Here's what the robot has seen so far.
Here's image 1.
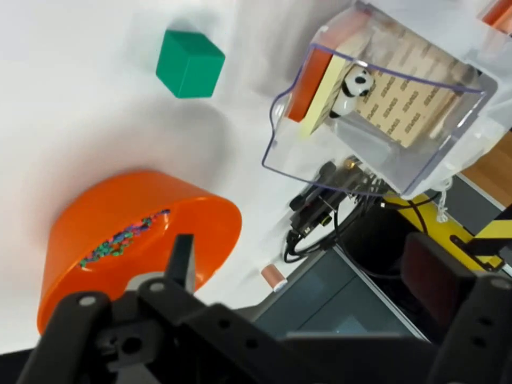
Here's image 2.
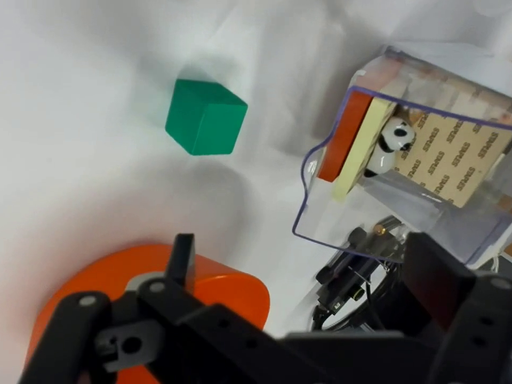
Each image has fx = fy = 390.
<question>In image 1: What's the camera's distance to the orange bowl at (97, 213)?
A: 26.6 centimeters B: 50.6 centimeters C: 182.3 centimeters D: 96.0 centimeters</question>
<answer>A</answer>
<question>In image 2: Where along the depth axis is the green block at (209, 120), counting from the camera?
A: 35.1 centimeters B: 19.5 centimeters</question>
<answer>B</answer>
